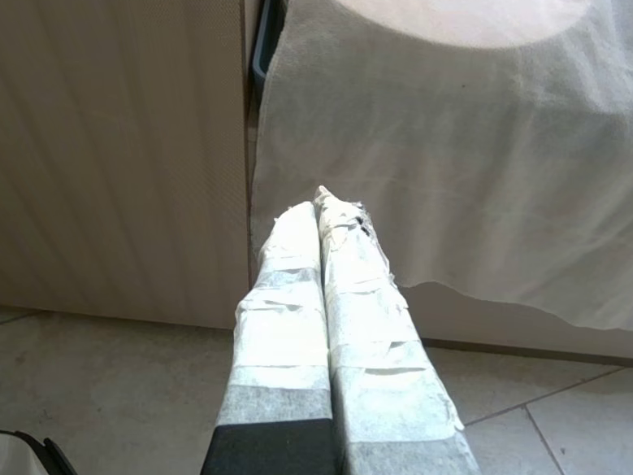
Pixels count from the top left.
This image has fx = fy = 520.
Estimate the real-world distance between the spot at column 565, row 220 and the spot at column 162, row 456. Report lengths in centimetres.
around 52 centimetres
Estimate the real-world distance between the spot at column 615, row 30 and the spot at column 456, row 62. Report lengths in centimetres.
around 14 centimetres
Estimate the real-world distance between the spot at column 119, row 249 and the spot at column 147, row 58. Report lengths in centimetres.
around 26 centimetres
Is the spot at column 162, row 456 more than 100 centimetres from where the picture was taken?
no
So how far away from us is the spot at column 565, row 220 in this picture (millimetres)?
around 445 millimetres
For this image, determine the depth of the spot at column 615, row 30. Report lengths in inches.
around 15 inches
